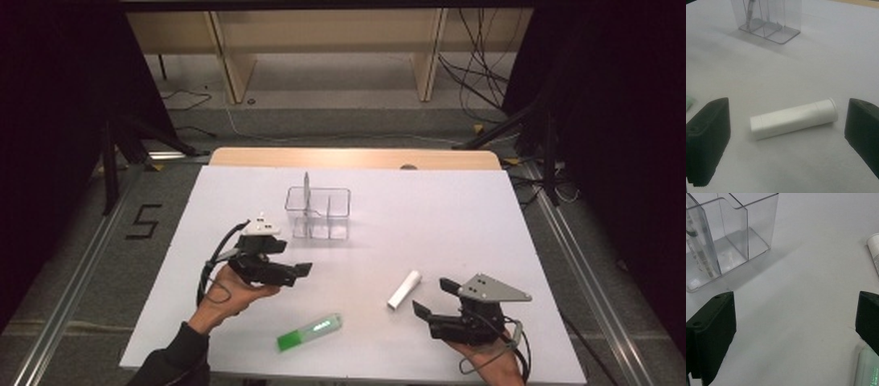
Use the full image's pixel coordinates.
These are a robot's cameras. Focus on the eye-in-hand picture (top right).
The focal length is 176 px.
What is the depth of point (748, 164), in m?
0.171
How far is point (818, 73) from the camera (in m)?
0.250
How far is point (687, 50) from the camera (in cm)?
33.1
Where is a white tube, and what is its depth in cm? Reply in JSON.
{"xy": [794, 118], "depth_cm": 17.7}
